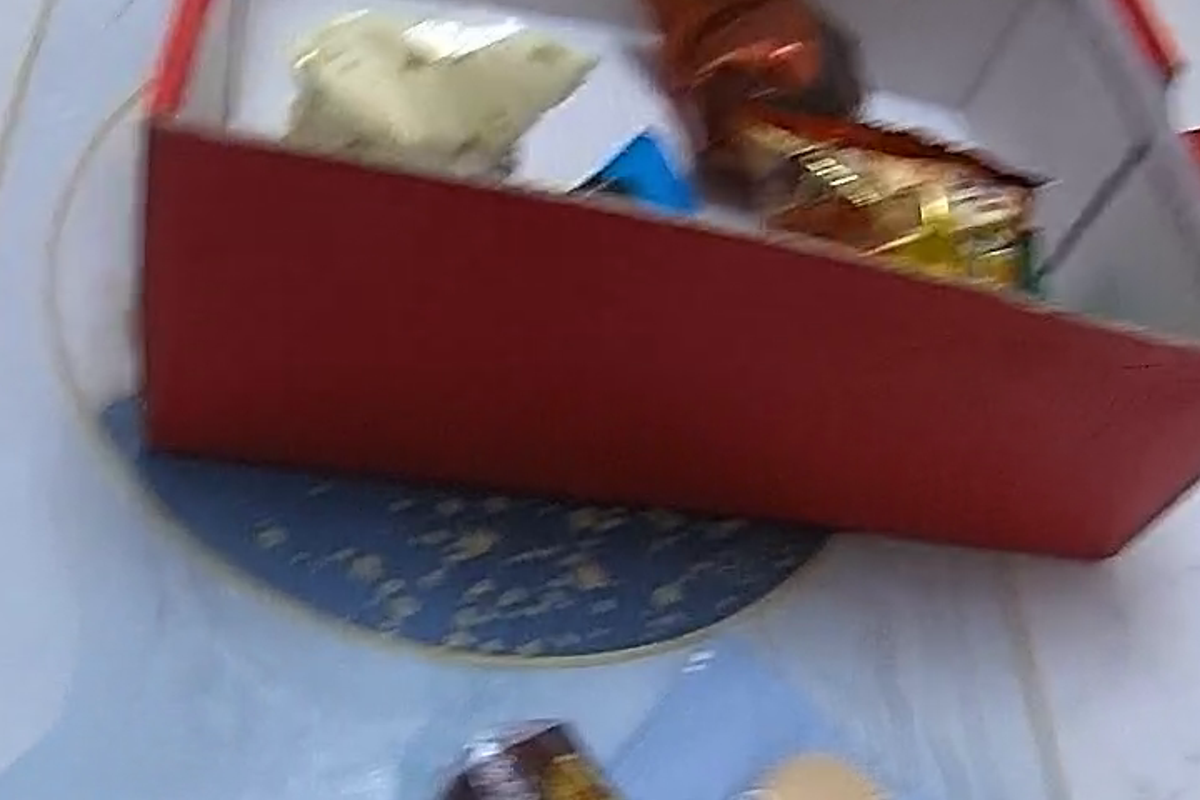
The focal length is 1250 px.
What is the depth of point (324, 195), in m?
0.216
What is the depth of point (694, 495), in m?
0.314
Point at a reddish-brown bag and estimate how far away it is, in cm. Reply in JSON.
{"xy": [742, 57], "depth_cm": 34.3}
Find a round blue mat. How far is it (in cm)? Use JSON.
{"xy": [484, 560], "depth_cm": 30.2}
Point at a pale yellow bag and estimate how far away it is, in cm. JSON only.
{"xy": [434, 85], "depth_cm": 30.6}
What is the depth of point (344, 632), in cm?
28.3
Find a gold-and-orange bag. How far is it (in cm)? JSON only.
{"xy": [909, 202], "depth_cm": 31.0}
